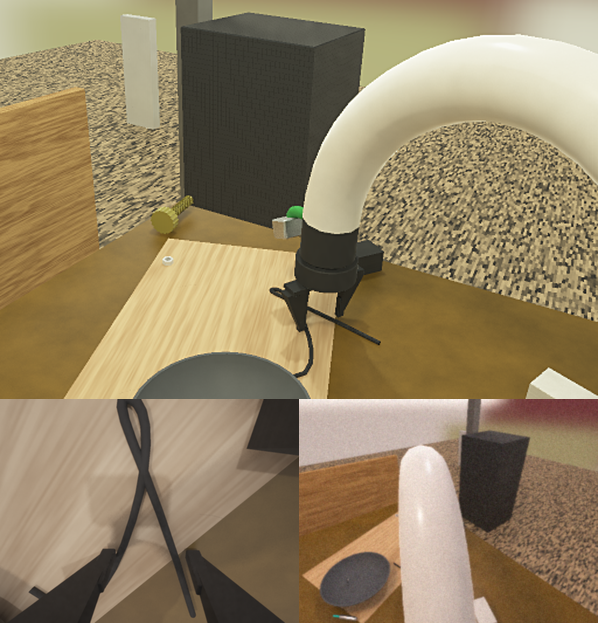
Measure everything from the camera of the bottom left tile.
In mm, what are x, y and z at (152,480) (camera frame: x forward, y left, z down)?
(86, -2, -18)

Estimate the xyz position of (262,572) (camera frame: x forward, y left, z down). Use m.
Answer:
(0.110, -0.085, 0.047)

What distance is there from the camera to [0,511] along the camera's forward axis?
0.098 m

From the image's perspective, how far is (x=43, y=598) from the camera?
0.065m

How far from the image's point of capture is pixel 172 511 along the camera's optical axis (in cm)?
9.3

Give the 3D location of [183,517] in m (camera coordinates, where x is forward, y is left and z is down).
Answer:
(0.094, -0.022, 0.004)

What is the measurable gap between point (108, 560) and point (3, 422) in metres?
0.094

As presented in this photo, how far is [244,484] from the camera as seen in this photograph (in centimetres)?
8.5

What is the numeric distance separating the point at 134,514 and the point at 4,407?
0.283 ft

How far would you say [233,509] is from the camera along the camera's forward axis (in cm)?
9.1

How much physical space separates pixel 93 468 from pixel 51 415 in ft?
0.104

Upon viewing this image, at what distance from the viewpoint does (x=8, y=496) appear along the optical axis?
0.093 metres

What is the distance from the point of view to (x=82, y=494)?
0.299ft

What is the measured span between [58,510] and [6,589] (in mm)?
99

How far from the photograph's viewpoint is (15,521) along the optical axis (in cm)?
10.0

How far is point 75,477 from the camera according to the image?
87 millimetres
